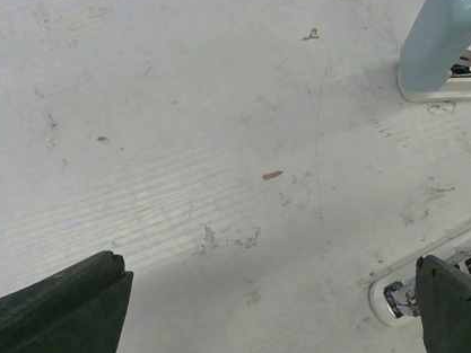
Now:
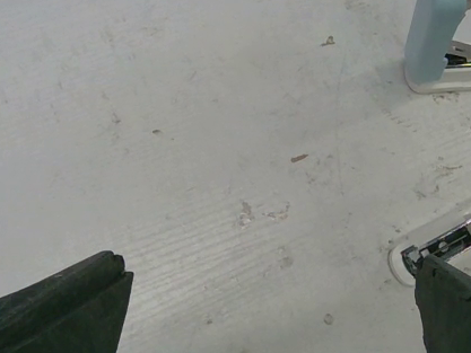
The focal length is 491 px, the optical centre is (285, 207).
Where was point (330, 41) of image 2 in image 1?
[313, 34]
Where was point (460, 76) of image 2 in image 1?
[461, 86]
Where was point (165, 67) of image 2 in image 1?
[114, 58]
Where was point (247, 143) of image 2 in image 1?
[212, 156]
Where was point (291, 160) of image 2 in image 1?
[263, 178]
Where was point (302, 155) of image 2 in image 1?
[276, 171]
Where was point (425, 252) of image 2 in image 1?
[411, 291]
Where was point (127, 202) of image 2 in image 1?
[64, 225]
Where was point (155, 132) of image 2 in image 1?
[100, 139]
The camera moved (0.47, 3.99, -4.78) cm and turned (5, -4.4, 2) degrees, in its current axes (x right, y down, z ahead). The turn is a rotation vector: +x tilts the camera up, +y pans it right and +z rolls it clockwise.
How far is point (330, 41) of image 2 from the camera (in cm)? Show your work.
In image 1: (313, 34)
Lens distortion: small
With the camera's turn undone = (313, 34) rotated by (-5, 4.4, -2) degrees = (345, 78)
Parallax in y = 78 - 41 = 37 px
Pixels from centre = 78 - 207 = -129 px
Depth = (focal length * move down - pixels from centre * move ahead) / parallax = (491 * 3.99 - (-129) * (-4.78)) / 37 = (1959.09 - 616.62) / 37 = 1342.47 / 37 = 36.3 cm
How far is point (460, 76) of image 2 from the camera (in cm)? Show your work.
In image 1: (461, 86)
Lens distortion: small
With the camera's turn undone = (461, 86) rotated by (-5, 4.4, -2) degrees = (497, 121)
Parallax in y = 121 - 76 = 45 px
Pixels from centre = 121 - 207 = -86 px
Depth = (focal length * move down - pixels from centre * move ahead) / parallax = (491 * 3.99 - (-86) * (-4.78)) / 45 = (1959.09 - 411.08) / 45 = 1548.01 / 45 = 34.4 cm
